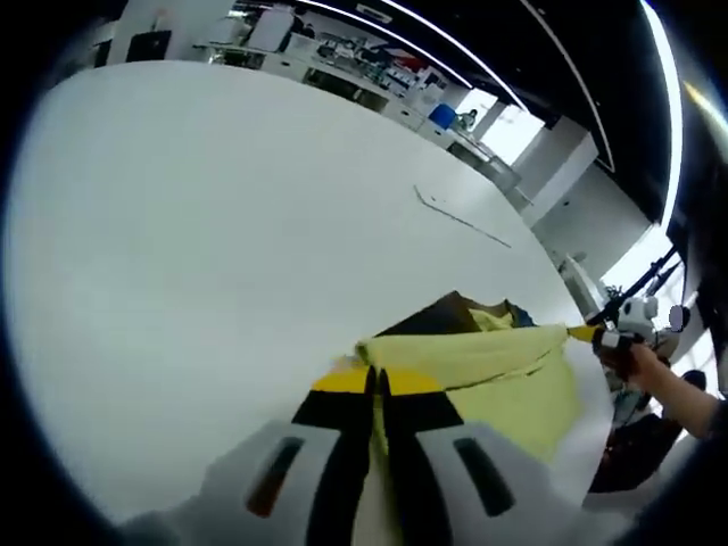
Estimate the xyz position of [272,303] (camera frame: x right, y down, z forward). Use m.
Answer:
(-0.064, 0.023, 0.140)

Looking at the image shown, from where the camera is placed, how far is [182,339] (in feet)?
0.307

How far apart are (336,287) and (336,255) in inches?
1.29

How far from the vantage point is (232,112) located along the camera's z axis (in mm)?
277

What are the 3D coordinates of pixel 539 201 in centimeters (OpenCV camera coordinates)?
(301.0, -117.8, 350.3)

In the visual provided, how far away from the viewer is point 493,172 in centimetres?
240.4

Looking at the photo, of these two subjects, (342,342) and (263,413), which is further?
(342,342)

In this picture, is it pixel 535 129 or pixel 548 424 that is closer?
pixel 548 424

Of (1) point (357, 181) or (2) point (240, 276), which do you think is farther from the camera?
(1) point (357, 181)

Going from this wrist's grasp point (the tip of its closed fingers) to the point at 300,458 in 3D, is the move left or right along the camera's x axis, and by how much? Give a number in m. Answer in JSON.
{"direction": "left", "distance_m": 0.018}

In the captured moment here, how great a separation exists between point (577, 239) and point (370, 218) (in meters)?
5.286

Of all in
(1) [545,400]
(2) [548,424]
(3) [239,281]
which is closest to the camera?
(3) [239,281]

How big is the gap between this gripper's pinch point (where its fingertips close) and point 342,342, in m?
0.029

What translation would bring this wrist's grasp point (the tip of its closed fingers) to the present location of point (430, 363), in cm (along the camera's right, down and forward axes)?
(4.0, 1.4, 2.3)

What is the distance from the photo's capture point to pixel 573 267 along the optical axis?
68.71 inches

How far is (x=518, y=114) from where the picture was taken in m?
4.411

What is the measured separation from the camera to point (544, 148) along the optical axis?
10.673 ft

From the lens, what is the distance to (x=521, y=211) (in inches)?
138.71

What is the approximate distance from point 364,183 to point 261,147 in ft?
0.478

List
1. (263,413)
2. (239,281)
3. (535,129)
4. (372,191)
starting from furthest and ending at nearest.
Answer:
(535,129) → (372,191) → (239,281) → (263,413)

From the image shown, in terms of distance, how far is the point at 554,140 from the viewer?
3040mm

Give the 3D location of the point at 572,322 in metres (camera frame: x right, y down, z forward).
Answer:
(0.546, 0.154, 0.479)

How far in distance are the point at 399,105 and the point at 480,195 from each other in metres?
1.747

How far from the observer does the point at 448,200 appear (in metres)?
0.446

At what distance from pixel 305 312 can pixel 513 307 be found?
28.0 cm

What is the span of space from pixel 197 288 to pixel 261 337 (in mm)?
51

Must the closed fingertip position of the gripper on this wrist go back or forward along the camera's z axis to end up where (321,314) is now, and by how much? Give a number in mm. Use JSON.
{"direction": "forward", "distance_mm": 29}
